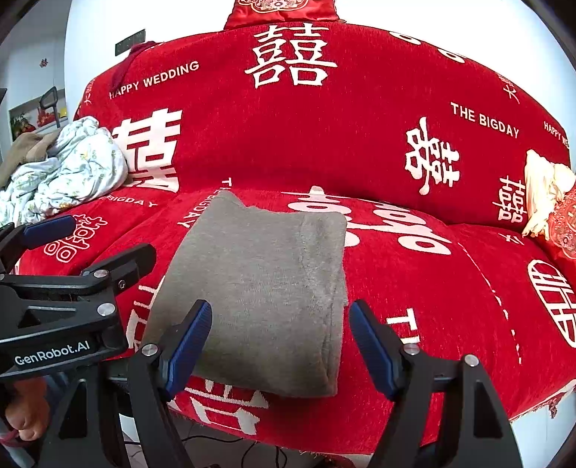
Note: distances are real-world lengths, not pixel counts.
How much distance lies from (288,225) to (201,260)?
0.419 ft

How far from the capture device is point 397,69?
18.27 inches

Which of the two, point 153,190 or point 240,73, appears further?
point 153,190

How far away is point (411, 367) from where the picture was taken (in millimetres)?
65

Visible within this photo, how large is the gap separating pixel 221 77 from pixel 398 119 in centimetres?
51.7

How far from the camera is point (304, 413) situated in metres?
0.174

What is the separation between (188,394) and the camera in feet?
0.654

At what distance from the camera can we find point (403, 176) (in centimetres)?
52.1

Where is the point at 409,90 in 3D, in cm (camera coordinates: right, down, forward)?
(33.9, -39.9, 47.7)

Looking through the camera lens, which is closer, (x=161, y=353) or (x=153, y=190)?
(x=161, y=353)

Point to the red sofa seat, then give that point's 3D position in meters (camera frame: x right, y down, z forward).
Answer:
(454,306), at (0.236, 0.099, 0.250)

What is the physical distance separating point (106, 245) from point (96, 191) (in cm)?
31.2

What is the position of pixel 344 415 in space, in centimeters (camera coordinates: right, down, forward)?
(5.7, 17.4, 16.5)

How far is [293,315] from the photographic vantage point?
198mm

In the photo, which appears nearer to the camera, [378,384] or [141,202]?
[378,384]

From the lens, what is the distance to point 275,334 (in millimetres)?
185

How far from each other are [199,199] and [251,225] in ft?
0.990

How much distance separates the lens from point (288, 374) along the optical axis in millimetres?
164
